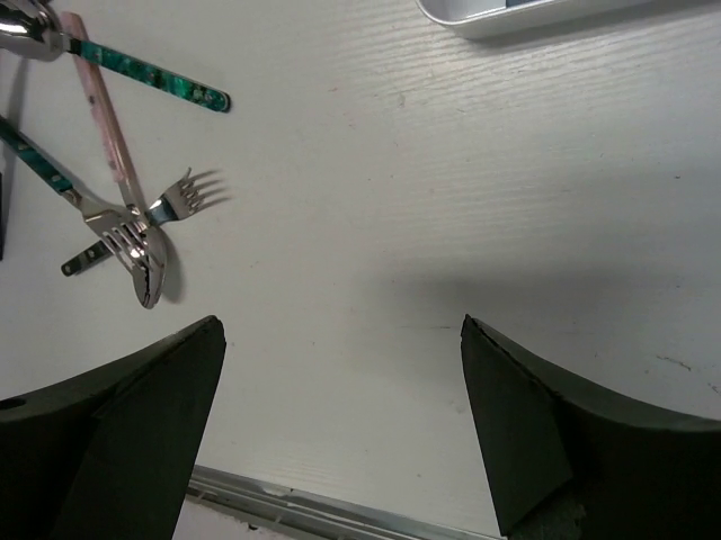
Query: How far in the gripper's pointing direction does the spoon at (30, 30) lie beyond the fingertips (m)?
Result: 0.243 metres
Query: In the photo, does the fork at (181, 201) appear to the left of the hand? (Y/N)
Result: Y
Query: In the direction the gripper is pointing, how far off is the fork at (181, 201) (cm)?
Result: 15.7 centimetres
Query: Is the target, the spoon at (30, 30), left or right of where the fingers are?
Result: Left
